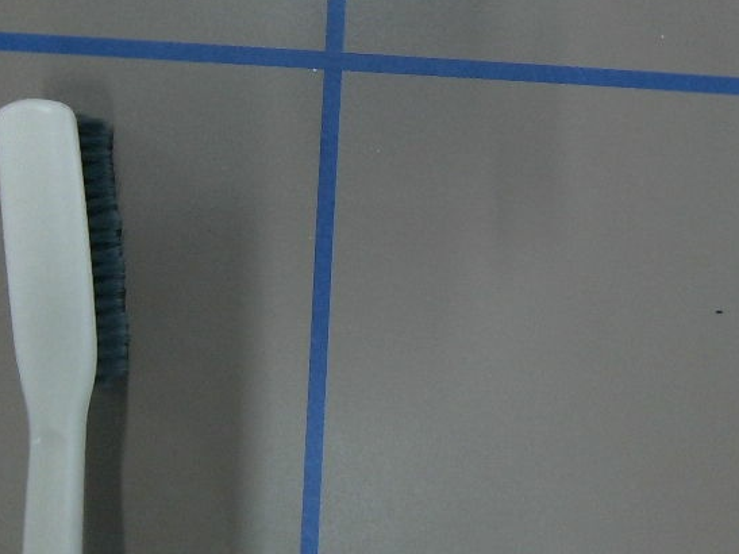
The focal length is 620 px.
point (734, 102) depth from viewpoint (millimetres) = 356
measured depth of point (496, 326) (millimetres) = 356
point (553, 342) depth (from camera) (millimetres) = 357
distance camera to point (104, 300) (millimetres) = 342
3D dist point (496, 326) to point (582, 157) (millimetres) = 109
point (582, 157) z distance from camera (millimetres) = 355
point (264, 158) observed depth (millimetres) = 351
